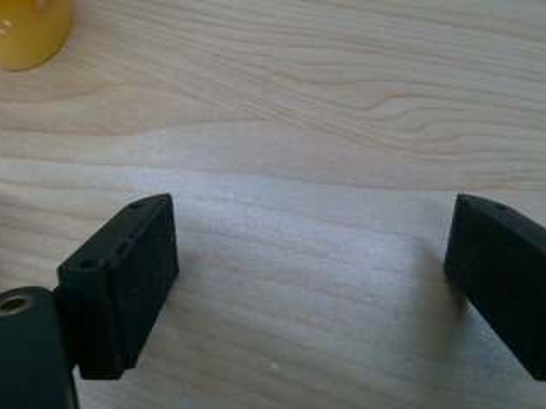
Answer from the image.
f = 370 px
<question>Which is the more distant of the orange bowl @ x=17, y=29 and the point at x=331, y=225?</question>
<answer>The orange bowl @ x=17, y=29</answer>
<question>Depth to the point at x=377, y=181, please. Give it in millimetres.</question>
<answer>Around 115 mm</answer>
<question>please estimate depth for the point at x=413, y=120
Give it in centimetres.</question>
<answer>Around 12.7 cm</answer>
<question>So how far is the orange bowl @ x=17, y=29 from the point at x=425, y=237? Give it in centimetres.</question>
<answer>Around 15.5 cm</answer>
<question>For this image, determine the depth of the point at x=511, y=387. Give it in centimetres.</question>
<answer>Around 8.8 cm</answer>
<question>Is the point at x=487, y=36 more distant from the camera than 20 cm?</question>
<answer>No</answer>
